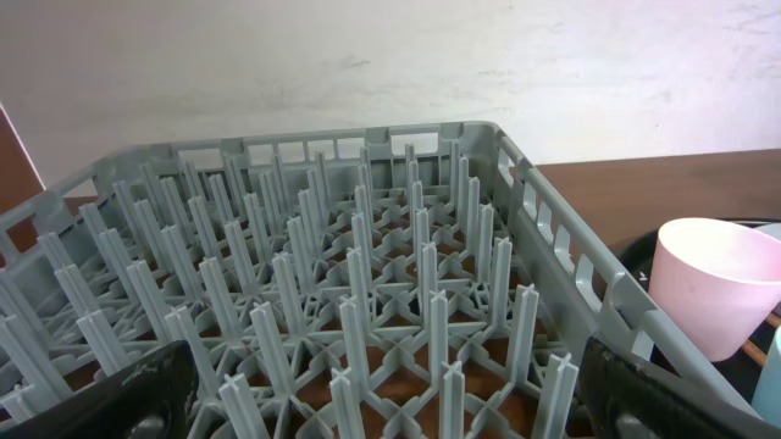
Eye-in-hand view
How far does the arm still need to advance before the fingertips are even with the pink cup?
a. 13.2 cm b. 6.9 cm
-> a.
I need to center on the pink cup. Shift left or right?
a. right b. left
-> a.
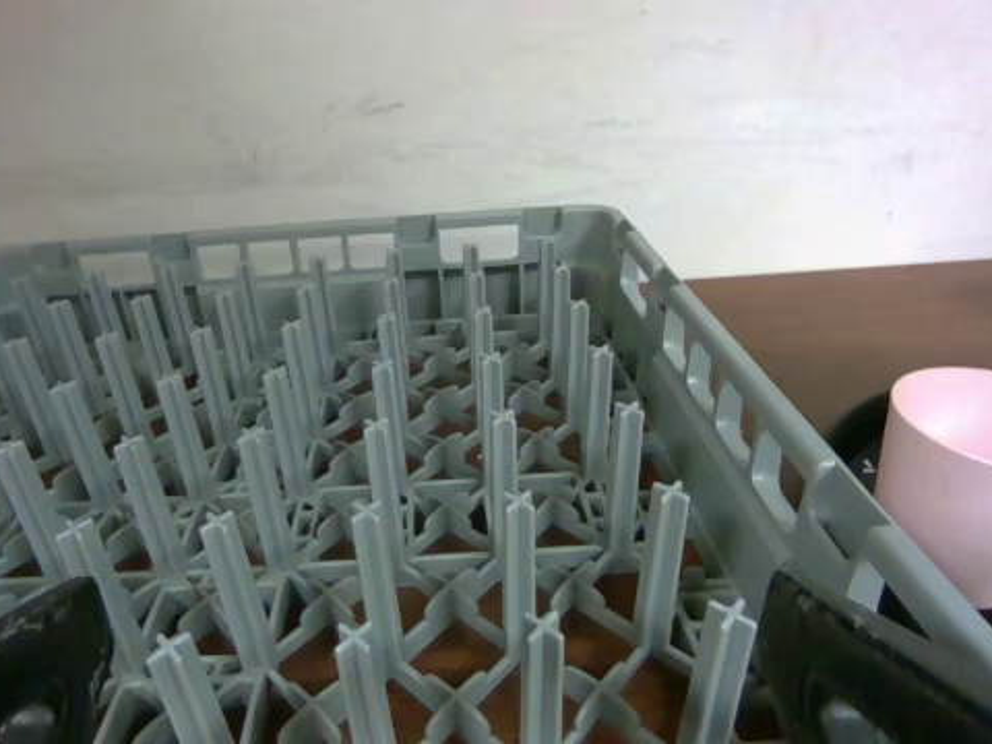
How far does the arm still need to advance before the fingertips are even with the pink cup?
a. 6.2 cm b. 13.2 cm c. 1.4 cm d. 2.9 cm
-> b.
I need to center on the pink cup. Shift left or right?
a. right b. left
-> a.
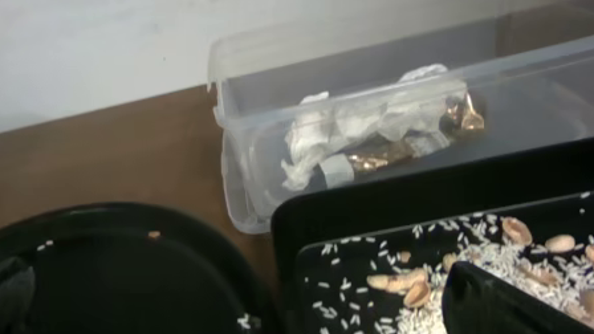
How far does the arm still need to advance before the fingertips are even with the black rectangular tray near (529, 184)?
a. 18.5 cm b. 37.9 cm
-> a.
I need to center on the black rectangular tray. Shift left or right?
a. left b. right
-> b.
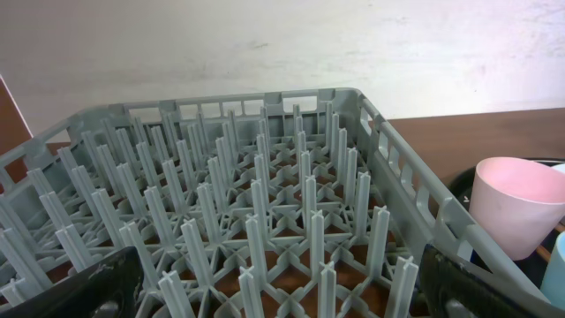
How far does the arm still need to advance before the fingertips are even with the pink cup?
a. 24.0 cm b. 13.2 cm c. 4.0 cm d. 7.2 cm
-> b.
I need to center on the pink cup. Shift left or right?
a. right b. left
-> a.
